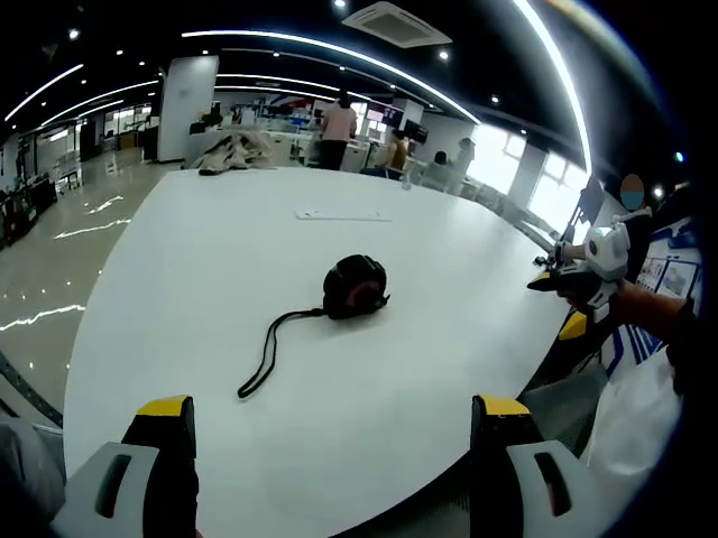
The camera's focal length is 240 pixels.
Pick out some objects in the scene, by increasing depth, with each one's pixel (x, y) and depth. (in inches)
- black tape measure: [356, 285], 11.8 in
- beige cloth: [239, 149], 35.9 in

